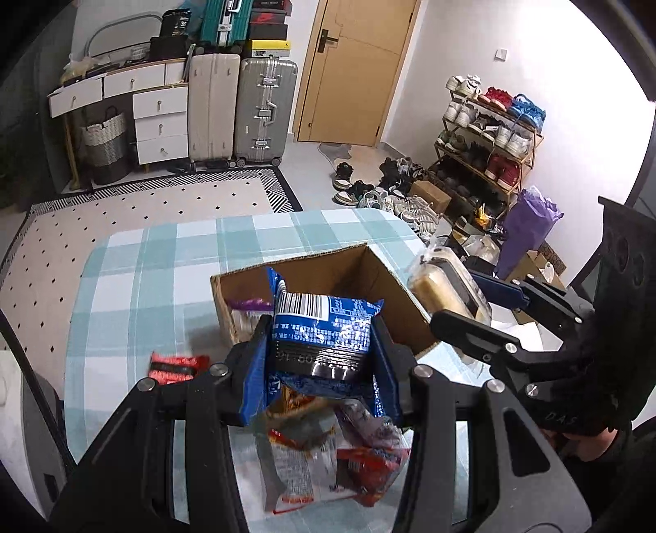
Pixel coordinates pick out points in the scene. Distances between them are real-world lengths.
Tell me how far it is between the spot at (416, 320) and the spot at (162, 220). 139.7 cm
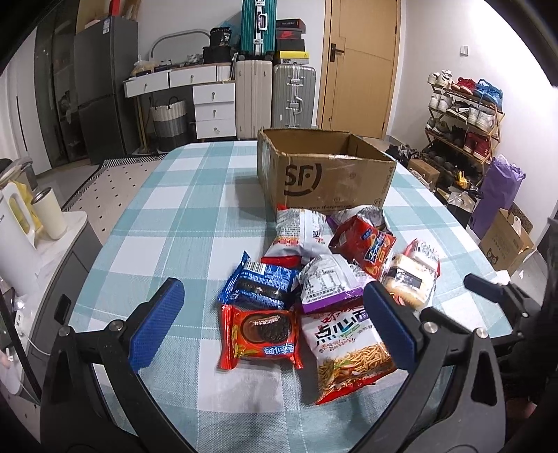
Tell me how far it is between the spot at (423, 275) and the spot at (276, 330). 22.2 cm
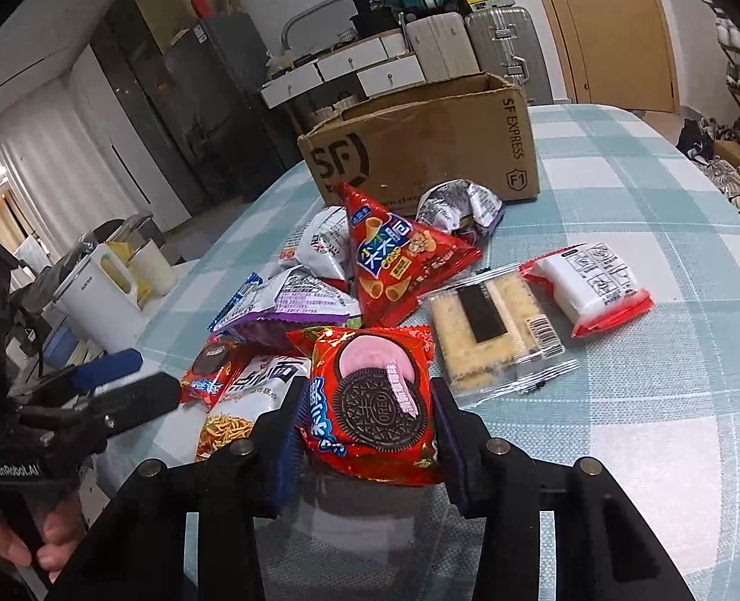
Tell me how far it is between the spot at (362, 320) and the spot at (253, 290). 7.4 cm
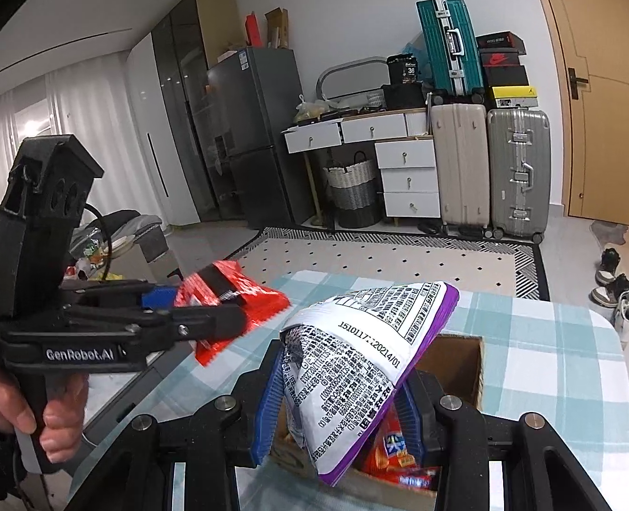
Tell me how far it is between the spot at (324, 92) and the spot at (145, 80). 226.8 cm
